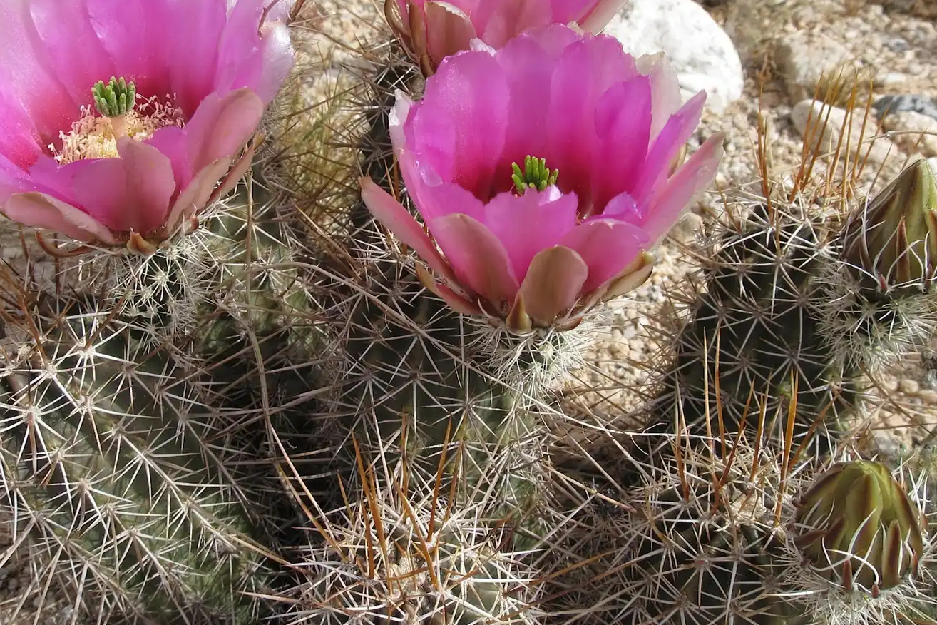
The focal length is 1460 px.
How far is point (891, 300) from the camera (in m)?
0.286
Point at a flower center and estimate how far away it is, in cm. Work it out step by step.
Position in the image: (114, 122)
Edges: (48, 149), (168, 98)
Size in pixels = √((168 - 48)² + (149 - 98)²) = 130 px
Real size ≈ 2.5 cm
Depth = focal length × real size / size in pixels = 1460 × 2.5 / 130 = 28.1 cm
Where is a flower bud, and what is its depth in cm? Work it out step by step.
Position in the image: (903, 234)
Edges: (883, 295), (925, 160)
Size in pixels = √((925 - 883)² + (295 - 160)²) = 141 px
Real size ≈ 2.7 cm
Depth = focal length × real size / size in pixels = 1460 × 2.7 / 141 = 28.0 cm
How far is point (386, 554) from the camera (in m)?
0.276
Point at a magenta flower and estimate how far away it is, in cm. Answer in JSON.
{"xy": [96, 89], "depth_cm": 27.0}
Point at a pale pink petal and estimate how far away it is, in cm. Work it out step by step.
Position in the image: (126, 187)
Edges: (68, 178), (175, 193)
Size in pixels = √((175 - 68)² + (193 - 178)²) = 108 px
Real size ≈ 1.8 cm
Depth = focal length × real size / size in pixels = 1460 × 1.8 / 108 = 24.3 cm
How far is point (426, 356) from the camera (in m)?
0.289
